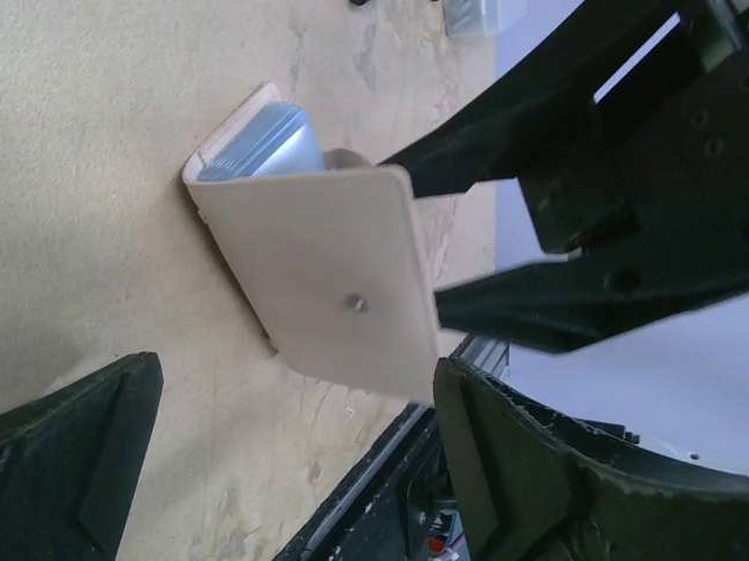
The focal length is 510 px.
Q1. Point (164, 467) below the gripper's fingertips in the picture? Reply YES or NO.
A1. YES

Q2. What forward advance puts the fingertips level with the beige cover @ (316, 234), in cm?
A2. 4.1 centimetres

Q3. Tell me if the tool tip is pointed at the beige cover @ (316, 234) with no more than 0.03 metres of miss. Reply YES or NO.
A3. YES

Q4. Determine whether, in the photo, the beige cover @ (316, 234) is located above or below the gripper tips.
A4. above

